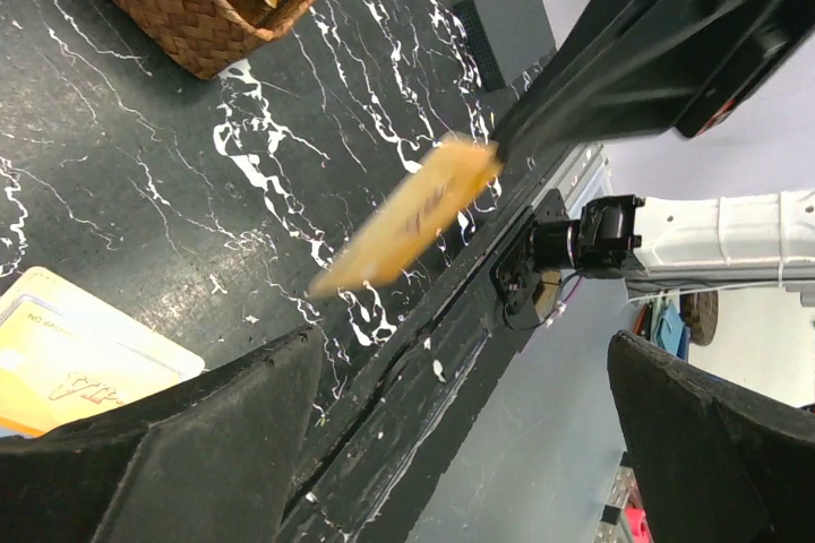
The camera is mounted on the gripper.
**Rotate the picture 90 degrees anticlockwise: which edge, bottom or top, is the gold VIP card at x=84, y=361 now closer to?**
bottom

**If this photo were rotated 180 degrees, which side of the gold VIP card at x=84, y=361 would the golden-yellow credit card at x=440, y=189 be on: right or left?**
left

